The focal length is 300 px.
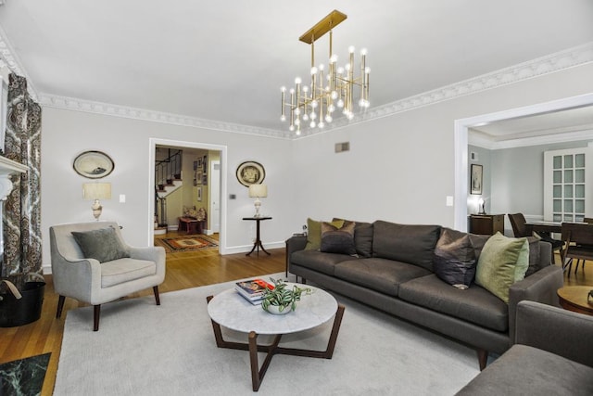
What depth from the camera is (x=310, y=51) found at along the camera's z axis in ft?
9.57

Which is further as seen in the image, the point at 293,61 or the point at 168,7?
the point at 293,61

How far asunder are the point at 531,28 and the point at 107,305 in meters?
4.81

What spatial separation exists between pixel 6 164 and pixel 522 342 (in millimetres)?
3689

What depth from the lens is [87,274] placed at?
8.56 feet

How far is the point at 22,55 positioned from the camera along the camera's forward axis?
3.02 metres

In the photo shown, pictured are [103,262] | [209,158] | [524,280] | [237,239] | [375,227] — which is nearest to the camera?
[524,280]

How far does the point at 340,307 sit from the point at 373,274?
0.82 m

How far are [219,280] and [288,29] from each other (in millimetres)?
3206

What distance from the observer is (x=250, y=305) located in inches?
88.4

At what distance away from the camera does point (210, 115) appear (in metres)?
5.31

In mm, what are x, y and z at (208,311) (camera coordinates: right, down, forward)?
(-631, 815, 2145)

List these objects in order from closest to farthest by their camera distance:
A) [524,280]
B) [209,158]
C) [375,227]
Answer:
[524,280] → [375,227] → [209,158]

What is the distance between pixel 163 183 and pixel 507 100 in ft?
31.7

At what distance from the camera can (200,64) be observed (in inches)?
127

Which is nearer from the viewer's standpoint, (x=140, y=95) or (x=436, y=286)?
(x=436, y=286)

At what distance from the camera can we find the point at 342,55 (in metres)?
3.01

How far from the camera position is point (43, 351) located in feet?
7.48

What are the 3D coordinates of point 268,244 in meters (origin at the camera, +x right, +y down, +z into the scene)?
(-0.62, 1.01, 6.50)

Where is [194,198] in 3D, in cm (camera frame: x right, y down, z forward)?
(-338, 0, 981)

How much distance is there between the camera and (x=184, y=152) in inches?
378

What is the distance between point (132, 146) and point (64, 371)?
3.76 metres

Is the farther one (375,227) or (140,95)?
(140,95)
